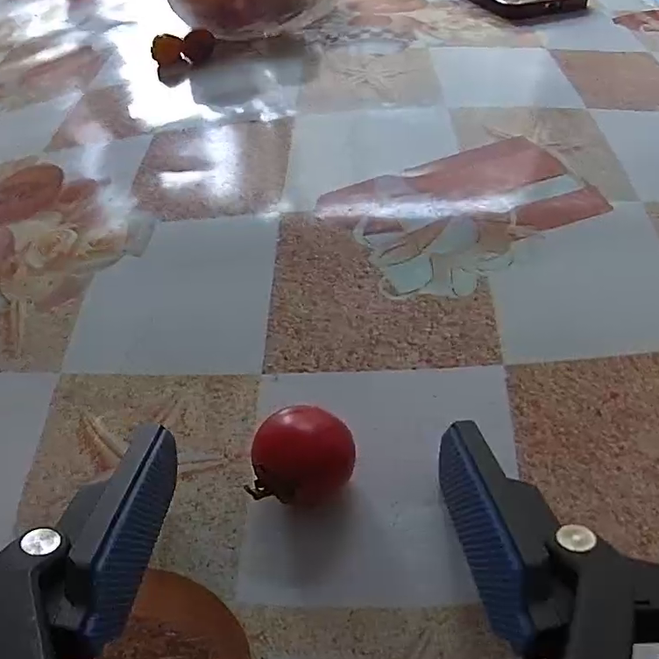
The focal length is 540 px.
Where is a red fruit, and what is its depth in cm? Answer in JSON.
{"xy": [301, 446], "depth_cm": 11.0}
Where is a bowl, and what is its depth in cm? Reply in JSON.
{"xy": [233, 3], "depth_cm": 25.9}
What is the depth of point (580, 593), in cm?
6.0
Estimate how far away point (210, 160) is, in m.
0.212
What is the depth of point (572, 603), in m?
0.061
